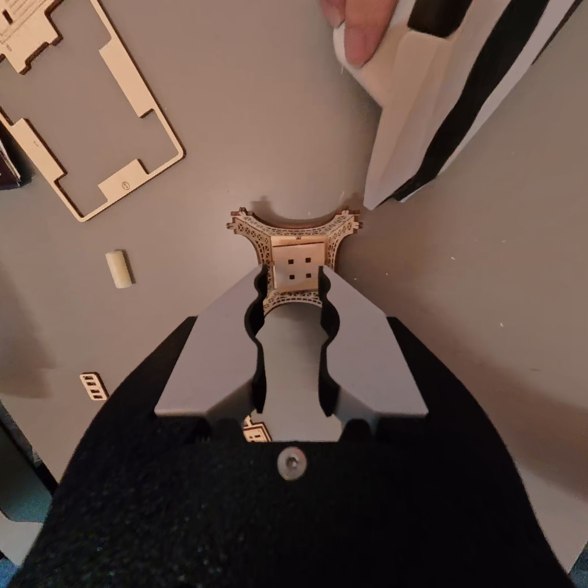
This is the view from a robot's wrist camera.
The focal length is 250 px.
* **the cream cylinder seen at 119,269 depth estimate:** 17.3 cm
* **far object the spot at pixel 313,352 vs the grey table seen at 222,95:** The spot at pixel 313,352
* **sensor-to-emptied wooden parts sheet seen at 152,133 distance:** 14.6 cm
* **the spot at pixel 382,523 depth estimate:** 4.2 cm
